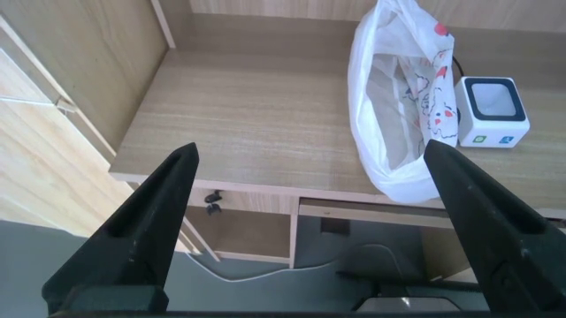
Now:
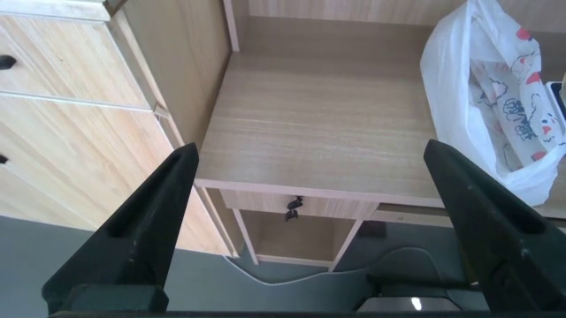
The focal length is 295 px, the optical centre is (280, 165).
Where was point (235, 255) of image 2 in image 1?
[197, 252]
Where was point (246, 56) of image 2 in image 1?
[180, 53]
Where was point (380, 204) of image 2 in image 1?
[300, 198]
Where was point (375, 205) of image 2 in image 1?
[295, 199]
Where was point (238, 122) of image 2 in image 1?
[161, 117]
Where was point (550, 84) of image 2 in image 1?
[464, 79]
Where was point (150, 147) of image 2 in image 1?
[68, 141]
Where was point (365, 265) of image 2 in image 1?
[326, 262]
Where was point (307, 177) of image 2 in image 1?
[219, 171]
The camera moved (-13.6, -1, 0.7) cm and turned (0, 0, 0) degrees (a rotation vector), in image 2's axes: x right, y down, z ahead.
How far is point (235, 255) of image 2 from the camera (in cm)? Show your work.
Same point in image 1: (197, 252)
Lens distortion: small
Without the rotation = (197, 252) rotated by (0, 0, 0) degrees = (197, 252)
Disparity in x = 197 − 235 = -38 px
Pixels from centre = 197 − 280 = -83 px
Depth = (focal length × move right − pixels from centre × move ahead) / disparity = (295 × (-13.6) − (-83) × 0.7) / (-38) = (-4012 − (-58.1)) / (-38) = -3953.9 / (-38) = 104.0 cm
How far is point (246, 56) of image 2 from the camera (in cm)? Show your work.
Same point in image 1: (180, 53)
Lens distortion: small
Without the rotation = (180, 53) rotated by (0, 0, 0) degrees = (180, 53)
Disparity in x = 180 − 246 = -66 px
Pixels from centre = 180 − 280 = -100 px
Depth = (focal length × move right − pixels from centre × move ahead) / disparity = (295 × (-13.6) − (-100) × 0.7) / (-66) = (-4012 − (-70)) / (-66) = -3942 / (-66) = 59.7 cm
